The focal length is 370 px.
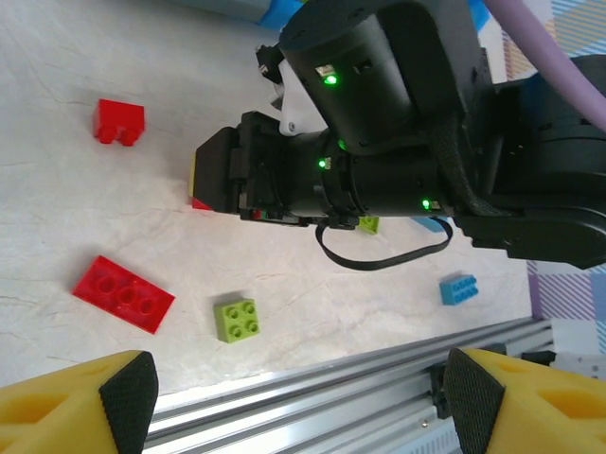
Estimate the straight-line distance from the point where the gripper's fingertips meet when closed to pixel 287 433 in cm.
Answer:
31.3

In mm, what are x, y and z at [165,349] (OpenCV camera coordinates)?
(-107, 98, 299)

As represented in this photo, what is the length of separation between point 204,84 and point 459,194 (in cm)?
27.0

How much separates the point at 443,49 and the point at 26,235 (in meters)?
0.277

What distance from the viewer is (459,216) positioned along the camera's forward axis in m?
0.166

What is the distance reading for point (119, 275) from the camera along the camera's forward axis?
0.266 metres

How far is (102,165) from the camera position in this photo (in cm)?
28.7

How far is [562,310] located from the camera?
73.0 cm

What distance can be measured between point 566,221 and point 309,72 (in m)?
0.112

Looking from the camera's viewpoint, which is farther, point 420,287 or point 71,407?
point 420,287

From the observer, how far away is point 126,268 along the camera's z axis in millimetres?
289

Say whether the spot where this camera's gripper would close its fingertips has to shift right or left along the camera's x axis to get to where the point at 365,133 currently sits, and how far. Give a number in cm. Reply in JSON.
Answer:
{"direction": "right", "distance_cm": 2.9}

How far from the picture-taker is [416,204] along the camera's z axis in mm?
189

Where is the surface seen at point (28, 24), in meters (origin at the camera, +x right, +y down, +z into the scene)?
(-0.195, -0.149, 0.268)

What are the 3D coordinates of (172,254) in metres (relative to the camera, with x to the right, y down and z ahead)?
(-0.105, 0.022, 0.311)

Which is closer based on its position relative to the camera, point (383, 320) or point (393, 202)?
point (393, 202)

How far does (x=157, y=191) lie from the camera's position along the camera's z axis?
1.016 ft

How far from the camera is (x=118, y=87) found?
0.300m

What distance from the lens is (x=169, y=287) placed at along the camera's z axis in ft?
1.009

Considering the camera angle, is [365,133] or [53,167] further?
[53,167]

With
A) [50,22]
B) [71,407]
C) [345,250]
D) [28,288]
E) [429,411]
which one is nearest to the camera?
[71,407]

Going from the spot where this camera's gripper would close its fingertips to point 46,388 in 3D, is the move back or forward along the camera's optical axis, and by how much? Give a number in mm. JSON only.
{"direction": "back", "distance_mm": 23}

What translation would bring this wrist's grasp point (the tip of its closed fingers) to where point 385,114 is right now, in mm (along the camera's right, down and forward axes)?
(35, -82, 59)

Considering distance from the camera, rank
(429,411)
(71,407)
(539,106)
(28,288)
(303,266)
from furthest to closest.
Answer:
(429,411) → (303,266) → (28,288) → (539,106) → (71,407)

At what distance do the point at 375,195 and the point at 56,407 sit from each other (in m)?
0.166

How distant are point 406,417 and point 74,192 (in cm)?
44.1
